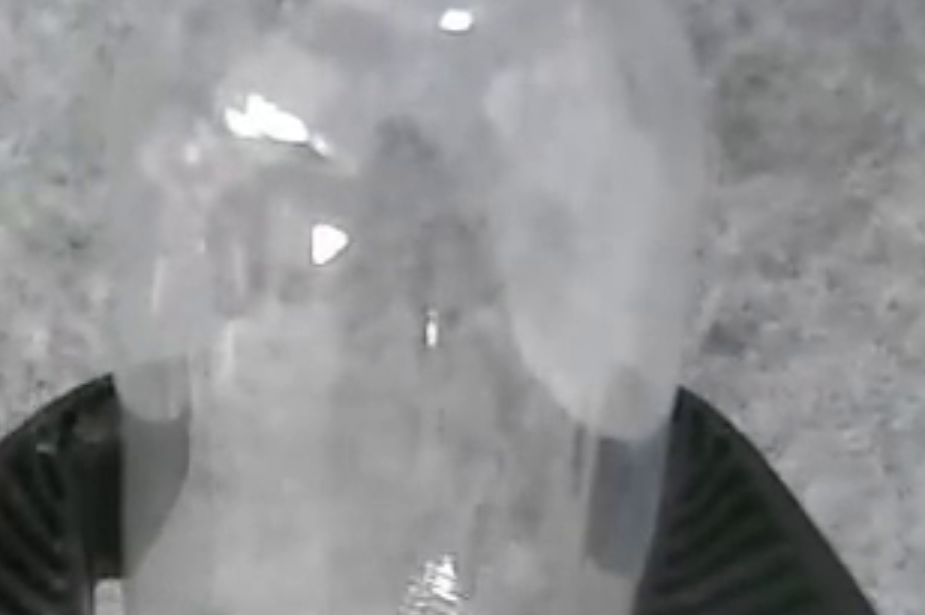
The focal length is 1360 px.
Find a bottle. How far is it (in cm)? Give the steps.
Location: (415, 169)
Edge pixels: (115, 280), (701, 280)
Apparent size = 701 − 115 = 586 px
Actual size ≈ 5.9 cm
Depth = focal length × actual size / apparent size = 1360 × 5.9 / 586 = 13.7 cm
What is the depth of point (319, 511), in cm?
13.3
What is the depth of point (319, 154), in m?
0.124
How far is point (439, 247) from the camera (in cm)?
12.7
